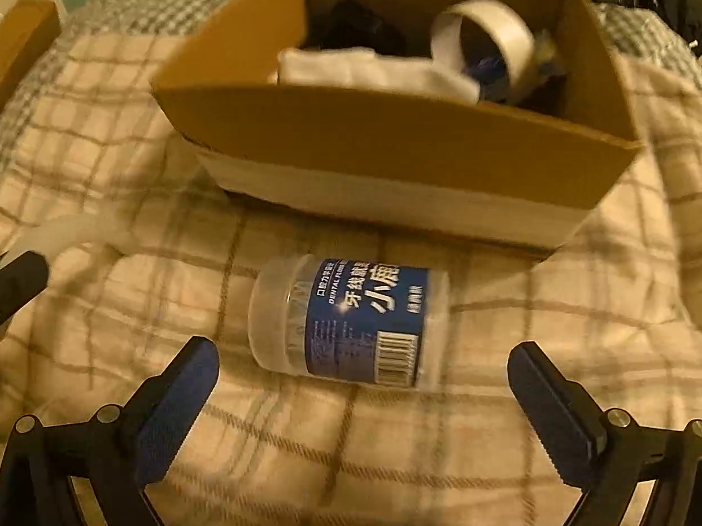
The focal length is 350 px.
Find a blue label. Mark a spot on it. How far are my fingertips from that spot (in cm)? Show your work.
Where the fingertips would meet: pixel (367, 336), depth ≈ 12.9 cm
Blue label: pixel (366, 308), depth ≈ 14.0 cm
Ahead = object depth - fingertip depth = 14.0 - 12.9 = 1.1 cm
Right of the fingertips ≈ 0.0 cm
Down from the fingertips ≈ -0.9 cm
Total distance = sqrt(ahead^2 + right^2 + down^2) = sqrt(1.1^2 + 0.0^2 + (-0.9)^2) = 1.4 cm
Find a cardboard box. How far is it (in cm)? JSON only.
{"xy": [476, 171], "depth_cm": 12.8}
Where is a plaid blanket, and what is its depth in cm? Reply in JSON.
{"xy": [297, 484], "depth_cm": 13.5}
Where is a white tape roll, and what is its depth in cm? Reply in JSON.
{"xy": [492, 16], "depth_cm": 17.0}
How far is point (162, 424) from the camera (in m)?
0.065
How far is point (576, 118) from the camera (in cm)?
16.3
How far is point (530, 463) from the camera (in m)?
0.121
